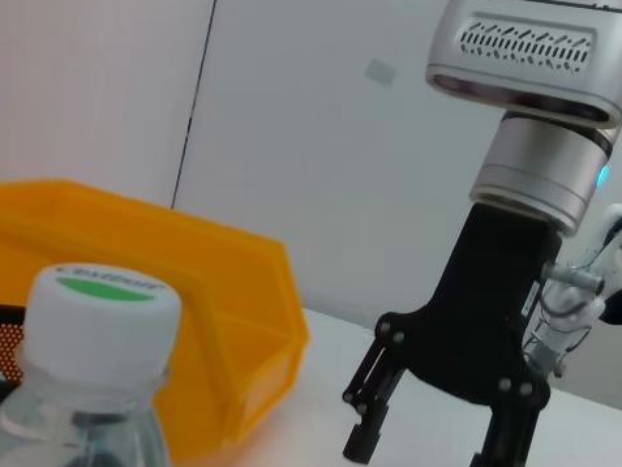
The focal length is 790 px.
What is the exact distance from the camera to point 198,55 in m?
0.879

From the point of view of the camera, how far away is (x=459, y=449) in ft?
1.931

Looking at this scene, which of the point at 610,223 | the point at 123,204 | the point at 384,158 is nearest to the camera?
the point at 123,204

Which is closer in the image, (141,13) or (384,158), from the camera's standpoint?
(141,13)

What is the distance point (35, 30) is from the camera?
60.2cm

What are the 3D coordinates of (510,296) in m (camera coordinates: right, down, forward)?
(0.101, 0.032, 0.408)

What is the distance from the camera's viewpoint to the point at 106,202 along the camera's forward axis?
57.5cm

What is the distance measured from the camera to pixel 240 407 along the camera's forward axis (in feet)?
1.447

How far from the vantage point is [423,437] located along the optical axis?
0.592 metres

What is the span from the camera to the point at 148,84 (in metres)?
0.786

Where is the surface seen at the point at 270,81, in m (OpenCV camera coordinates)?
(-0.045, -0.168, 0.873)

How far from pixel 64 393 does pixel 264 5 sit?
75.5 centimetres

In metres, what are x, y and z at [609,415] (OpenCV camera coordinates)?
(0.275, 0.168, 0.749)

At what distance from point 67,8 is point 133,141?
0.600ft

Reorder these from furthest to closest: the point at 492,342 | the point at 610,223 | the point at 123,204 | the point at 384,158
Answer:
1. the point at 610,223
2. the point at 384,158
3. the point at 123,204
4. the point at 492,342

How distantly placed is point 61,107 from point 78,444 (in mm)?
538

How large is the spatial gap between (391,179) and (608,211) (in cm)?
152.1

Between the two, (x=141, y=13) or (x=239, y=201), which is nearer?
(x=141, y=13)

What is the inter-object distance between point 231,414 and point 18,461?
0.275 m

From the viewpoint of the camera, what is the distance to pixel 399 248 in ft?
2.809

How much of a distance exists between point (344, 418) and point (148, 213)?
21.0 cm

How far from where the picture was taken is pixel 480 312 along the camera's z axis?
41.2 centimetres

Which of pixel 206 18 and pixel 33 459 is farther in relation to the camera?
pixel 206 18
